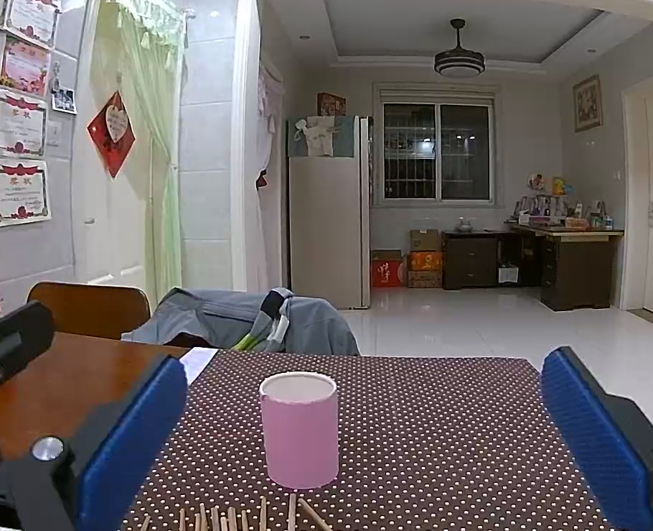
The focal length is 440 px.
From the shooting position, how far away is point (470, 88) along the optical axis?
4.586 metres

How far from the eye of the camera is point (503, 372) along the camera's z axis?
728 mm

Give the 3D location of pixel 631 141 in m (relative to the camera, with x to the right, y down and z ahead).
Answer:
(2.610, -1.035, 3.097)

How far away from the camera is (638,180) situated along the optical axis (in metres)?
3.129

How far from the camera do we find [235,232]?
102.48 inches

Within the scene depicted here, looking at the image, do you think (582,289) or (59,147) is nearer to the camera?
(59,147)

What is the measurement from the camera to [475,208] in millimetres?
4731

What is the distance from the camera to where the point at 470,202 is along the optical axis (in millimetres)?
4730

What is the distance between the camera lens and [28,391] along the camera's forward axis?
614 mm

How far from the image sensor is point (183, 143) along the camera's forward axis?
2.567 m

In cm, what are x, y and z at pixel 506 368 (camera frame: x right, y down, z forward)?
(31.8, 18.8, 74.1)

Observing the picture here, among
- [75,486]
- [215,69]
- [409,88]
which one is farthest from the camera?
[409,88]

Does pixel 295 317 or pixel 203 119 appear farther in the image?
pixel 203 119

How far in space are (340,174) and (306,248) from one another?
74.1 cm

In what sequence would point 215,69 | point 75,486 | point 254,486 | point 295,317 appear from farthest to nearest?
1. point 215,69
2. point 295,317
3. point 254,486
4. point 75,486

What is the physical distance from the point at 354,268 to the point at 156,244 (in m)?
2.031

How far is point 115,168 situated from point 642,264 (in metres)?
3.997

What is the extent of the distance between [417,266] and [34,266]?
383.0 centimetres

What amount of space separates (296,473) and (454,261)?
4.275 meters

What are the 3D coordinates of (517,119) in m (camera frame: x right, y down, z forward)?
(2.153, -1.640, 4.570)

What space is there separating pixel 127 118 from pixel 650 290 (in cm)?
405.5

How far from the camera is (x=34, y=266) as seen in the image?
4.520ft
